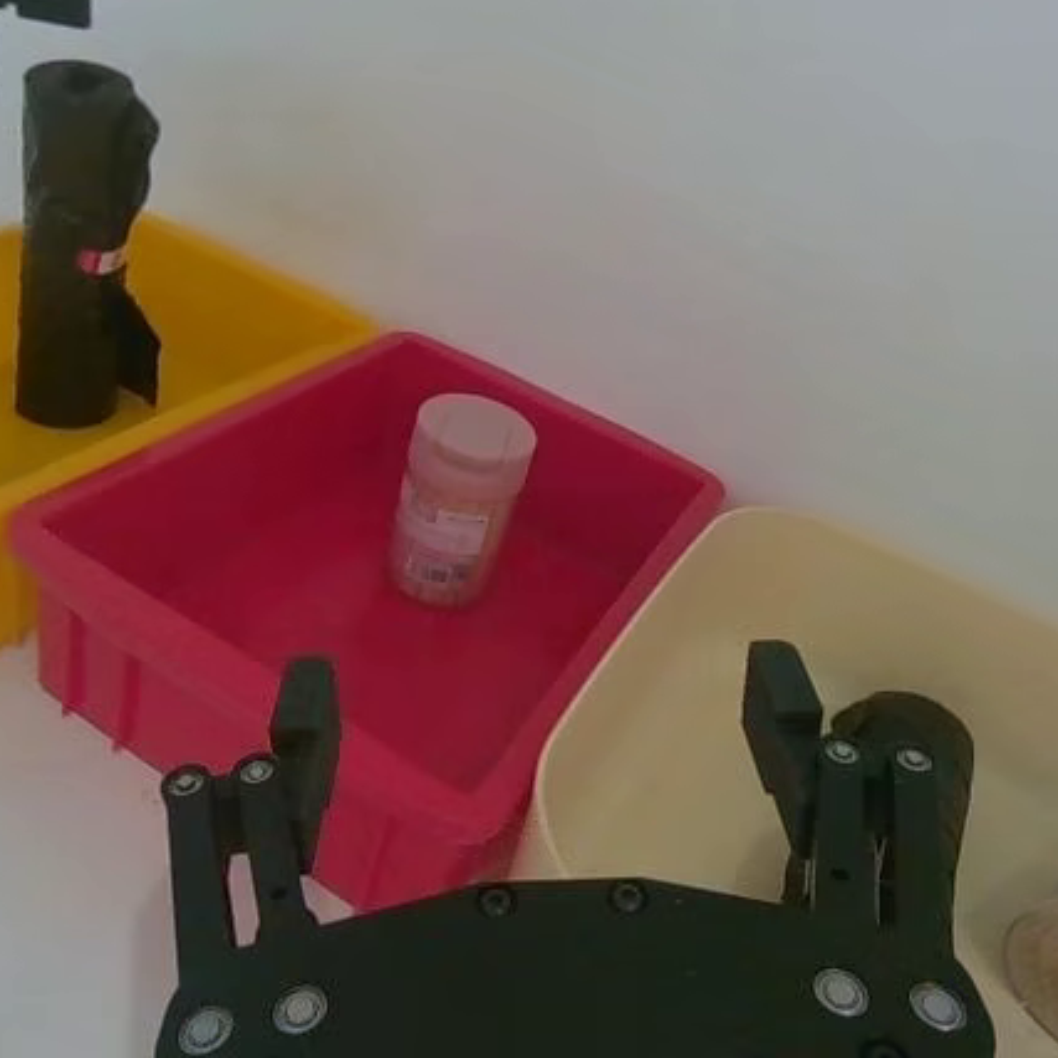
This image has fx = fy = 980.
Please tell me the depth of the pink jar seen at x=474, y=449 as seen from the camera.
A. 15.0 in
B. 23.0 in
A.
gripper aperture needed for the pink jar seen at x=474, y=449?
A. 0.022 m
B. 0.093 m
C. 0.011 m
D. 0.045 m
D.
